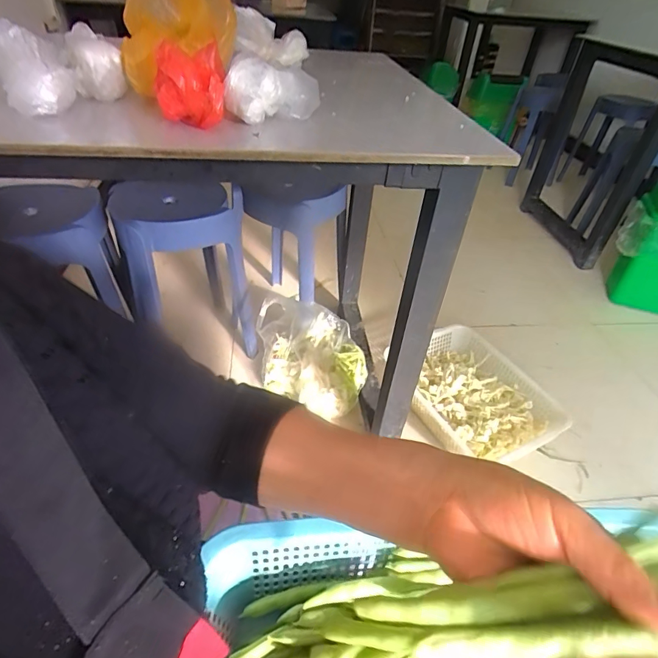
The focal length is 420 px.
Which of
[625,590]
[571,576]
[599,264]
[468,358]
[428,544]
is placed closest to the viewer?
[625,590]

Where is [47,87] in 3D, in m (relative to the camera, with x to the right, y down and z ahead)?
(-0.290, -0.249, 0.432)

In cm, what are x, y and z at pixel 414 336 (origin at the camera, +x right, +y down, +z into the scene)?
(14.3, 1.3, 69.9)

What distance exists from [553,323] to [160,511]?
1.41 meters

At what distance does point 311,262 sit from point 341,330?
0.748 ft

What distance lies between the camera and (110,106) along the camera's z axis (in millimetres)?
496

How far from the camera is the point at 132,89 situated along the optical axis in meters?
0.49

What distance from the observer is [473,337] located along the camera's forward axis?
3.834 ft

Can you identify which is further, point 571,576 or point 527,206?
point 527,206

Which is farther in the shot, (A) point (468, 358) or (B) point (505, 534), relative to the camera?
(A) point (468, 358)

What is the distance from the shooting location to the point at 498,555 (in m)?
0.22

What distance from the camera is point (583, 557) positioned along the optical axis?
0.19 meters

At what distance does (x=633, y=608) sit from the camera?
0.17 meters

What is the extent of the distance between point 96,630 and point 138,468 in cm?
7.4

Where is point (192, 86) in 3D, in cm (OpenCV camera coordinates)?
(-13.3, -23.6, 40.8)

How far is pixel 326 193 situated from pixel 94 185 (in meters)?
0.53

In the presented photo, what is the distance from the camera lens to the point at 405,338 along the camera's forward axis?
711 mm

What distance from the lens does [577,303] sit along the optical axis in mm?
1480

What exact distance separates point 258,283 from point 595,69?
6.015 ft

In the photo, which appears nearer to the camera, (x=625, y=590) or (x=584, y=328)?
(x=625, y=590)

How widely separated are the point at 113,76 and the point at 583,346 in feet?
4.59

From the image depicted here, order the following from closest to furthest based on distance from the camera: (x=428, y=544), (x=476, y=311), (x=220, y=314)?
(x=428, y=544) < (x=220, y=314) < (x=476, y=311)

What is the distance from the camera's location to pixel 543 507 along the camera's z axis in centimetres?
20.3
